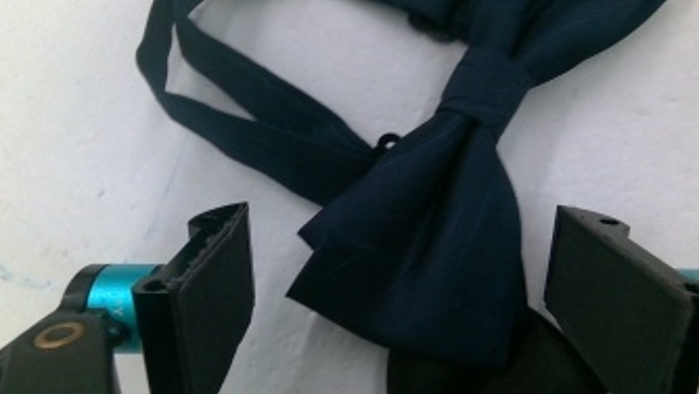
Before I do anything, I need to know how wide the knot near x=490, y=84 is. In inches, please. 0.6 in.
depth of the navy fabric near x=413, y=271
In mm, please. 100 mm.
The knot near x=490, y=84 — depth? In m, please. 0.098 m.
